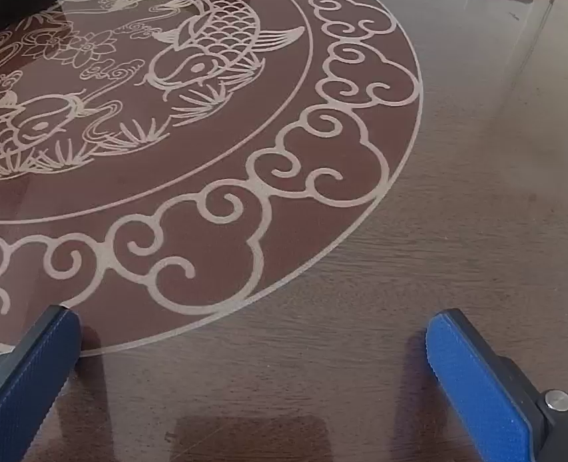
Tell me how much more distant the spot at pixel 192,77 is than the spot at pixel 414,371. (Unit: millimeters) Just the number. Answer: 58
Who's closer to the camera, the spot at pixel 287,378 or the spot at pixel 470,155? Answer: spot at pixel 287,378
So how far away from us is the spot at pixel 282,157 in this picture? (Unit: millimeters) Just the number. Answer: 150
How far is the spot at pixel 367,65 from the spot at pixel 470,155? (Unit: millimeters) Just the number. Answer: 67
If I'm looking through this camera, how far away is the spot at pixel 367,65? (Unit: millimeters) Just the number. Answer: 184
What's the depth to the spot at pixel 110,34? (Unit: millimeters) Just the number. Answer: 188
